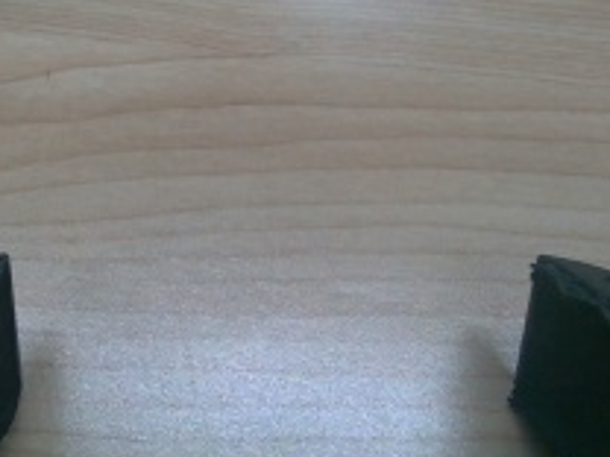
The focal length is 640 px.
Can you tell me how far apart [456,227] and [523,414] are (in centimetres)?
3.6

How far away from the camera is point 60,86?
0.430ft

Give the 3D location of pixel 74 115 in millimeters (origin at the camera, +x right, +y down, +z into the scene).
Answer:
(-48, -23, 128)

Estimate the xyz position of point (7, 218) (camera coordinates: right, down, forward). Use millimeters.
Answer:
(-56, -2, 114)

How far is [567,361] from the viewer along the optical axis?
0.084 m

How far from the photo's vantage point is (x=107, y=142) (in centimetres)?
12.5

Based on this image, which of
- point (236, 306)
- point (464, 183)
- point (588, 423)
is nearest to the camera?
point (588, 423)

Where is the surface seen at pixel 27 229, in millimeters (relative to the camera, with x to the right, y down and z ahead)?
(-51, 0, 113)

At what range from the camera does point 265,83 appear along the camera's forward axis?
0.138 m

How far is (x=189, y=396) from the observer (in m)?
0.102

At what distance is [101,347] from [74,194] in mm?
32

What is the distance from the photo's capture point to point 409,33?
0.151 meters

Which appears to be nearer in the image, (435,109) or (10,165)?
(10,165)

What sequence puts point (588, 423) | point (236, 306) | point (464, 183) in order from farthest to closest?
point (464, 183)
point (236, 306)
point (588, 423)

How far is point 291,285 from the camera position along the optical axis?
115 millimetres

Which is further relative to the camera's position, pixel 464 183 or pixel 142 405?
pixel 464 183

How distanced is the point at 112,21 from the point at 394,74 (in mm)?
64

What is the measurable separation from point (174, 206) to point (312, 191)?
0.088 feet

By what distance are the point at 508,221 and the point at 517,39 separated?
4.9 centimetres

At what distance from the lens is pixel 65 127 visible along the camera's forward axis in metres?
0.126

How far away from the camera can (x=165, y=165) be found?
124mm

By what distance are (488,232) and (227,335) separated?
0.054 m

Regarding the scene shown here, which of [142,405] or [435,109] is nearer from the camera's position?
[142,405]
